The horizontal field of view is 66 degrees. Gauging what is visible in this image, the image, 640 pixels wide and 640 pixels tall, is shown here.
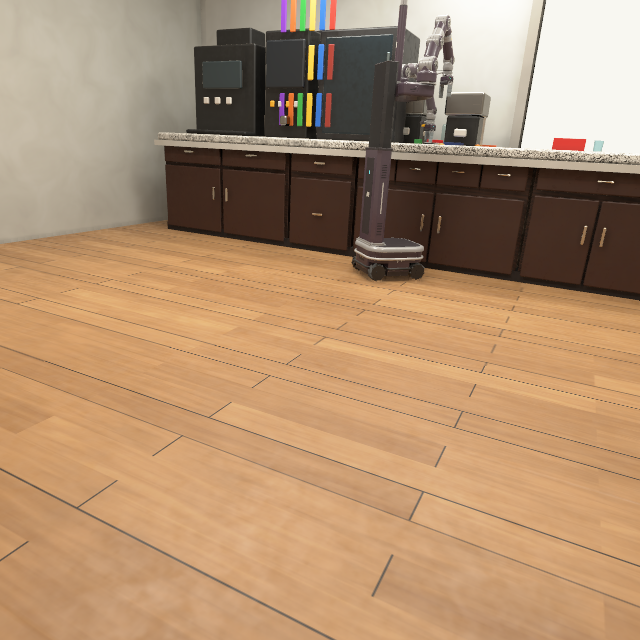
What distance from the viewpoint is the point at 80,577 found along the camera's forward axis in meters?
1.06

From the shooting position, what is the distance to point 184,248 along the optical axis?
4.29 metres

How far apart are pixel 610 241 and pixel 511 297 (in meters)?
0.79

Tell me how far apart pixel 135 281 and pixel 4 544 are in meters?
2.30

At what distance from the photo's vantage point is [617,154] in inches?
125.17

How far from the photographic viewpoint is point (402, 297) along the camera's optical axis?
3.19m

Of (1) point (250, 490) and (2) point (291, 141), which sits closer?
(1) point (250, 490)

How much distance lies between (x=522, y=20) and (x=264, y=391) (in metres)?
4.16

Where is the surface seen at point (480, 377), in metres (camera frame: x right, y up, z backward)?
(0.685, -0.246, -2.104)

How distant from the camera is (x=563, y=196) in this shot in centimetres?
344.3

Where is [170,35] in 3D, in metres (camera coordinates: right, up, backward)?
(-1.600, 3.045, -5.274)

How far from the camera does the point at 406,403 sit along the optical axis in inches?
73.11

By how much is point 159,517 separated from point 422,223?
3168 millimetres

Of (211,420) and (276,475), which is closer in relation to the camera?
(276,475)

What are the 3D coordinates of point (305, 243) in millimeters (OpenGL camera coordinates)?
(-131, 690, -4445)

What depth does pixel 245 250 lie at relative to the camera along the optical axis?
433.9 centimetres

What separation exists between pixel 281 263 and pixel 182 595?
308.0 centimetres

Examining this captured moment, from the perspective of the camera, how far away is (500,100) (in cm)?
446.9

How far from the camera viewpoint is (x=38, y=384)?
185.9 centimetres

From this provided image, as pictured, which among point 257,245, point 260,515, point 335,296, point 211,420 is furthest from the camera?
point 257,245

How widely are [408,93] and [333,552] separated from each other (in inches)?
112.21

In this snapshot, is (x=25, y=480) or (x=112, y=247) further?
(x=112, y=247)

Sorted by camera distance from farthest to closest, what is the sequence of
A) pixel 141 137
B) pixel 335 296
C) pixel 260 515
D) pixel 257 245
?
pixel 141 137, pixel 257 245, pixel 335 296, pixel 260 515
